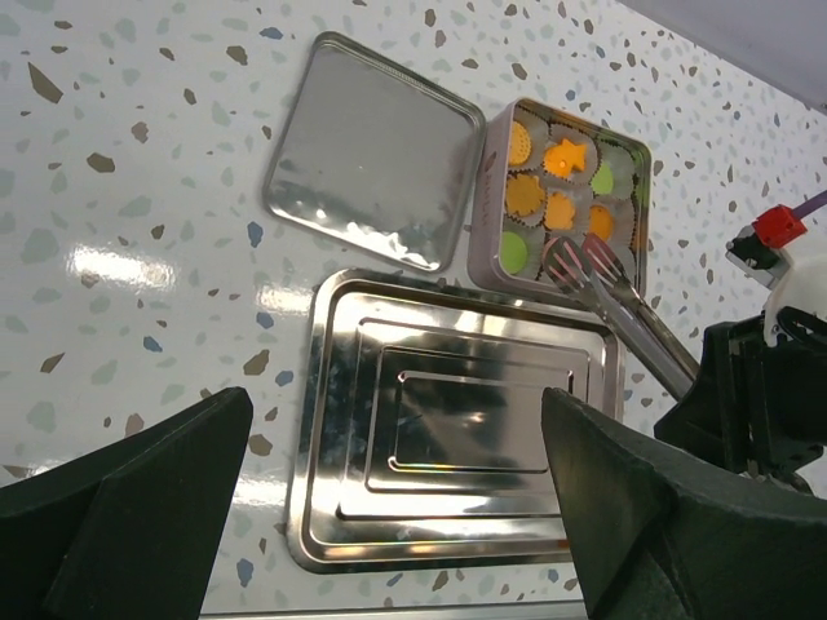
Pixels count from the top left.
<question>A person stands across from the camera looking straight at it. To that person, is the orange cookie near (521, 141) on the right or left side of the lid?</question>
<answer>left</answer>
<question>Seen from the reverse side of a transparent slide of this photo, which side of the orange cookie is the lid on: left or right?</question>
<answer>right</answer>
